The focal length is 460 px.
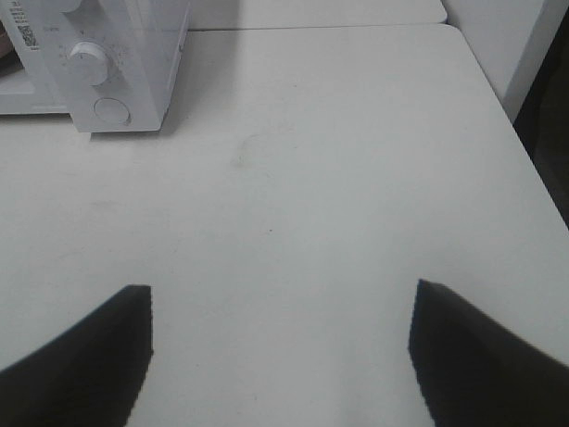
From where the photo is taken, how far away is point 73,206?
0.47m

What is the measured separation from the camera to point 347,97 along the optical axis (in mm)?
578

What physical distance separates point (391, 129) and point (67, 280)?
1.228ft

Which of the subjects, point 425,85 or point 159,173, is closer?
point 159,173

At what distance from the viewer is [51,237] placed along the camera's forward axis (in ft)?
1.45

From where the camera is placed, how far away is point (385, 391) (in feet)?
1.13

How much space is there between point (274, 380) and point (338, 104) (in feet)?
1.14

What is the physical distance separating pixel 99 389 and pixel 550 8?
1.841ft

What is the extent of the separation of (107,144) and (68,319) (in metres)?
0.22

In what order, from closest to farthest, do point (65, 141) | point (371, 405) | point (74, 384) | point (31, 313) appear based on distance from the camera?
point (74, 384) → point (371, 405) → point (31, 313) → point (65, 141)

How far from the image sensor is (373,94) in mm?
583

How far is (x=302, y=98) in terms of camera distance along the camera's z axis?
57.8 centimetres

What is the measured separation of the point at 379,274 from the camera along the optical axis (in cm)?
40.9

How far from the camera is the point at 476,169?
492 mm

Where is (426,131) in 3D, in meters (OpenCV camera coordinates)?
(0.164, -0.095, 0.533)

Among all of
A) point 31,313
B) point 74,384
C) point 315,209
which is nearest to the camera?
point 74,384

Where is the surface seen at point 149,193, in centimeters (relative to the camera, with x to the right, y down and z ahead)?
(-14.0, -2.1, 47.8)

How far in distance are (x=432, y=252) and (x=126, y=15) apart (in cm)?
34.9

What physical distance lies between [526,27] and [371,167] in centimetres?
23.4

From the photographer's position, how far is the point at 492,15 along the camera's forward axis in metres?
0.58

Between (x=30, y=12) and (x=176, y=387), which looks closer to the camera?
(x=176, y=387)

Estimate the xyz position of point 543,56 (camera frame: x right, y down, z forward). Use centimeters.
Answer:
(29.6, -17.9, 52.9)

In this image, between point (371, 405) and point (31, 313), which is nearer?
point (371, 405)
